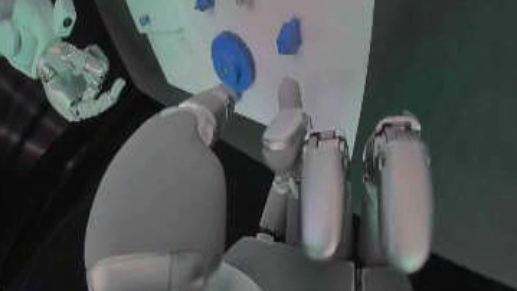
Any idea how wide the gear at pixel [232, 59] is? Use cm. 5.8
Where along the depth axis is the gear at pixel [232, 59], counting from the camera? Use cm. 20.5
